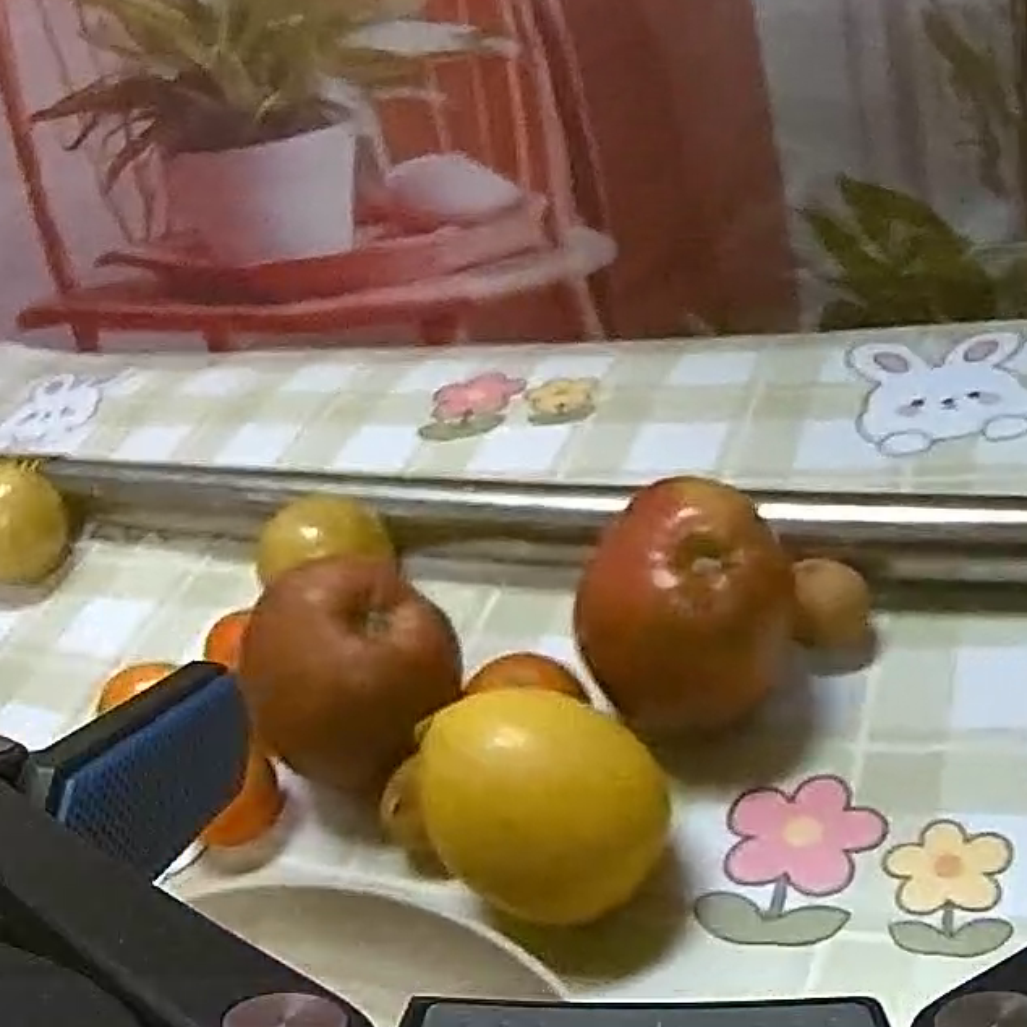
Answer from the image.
If the large lemon @ (541, 799) were in the middle of the frame, which direction, right or left, would the camera turn to put the yellow lemon @ (12, 514) there instead?
Answer: left
If the two were slid sideways, each keeping its distance from the camera, until they overlapped in the picture, which of the yellow lemon @ (12, 514) or the large lemon @ (541, 799) would be partly hidden?
Answer: the yellow lemon
Which image direction, left or right, takes a centred tool away from the yellow lemon @ (12, 514)?
Answer: right
Compared with the yellow lemon @ (12, 514), does the large lemon @ (541, 799) need the focus ring turned more toward minimum focus?
Answer: yes
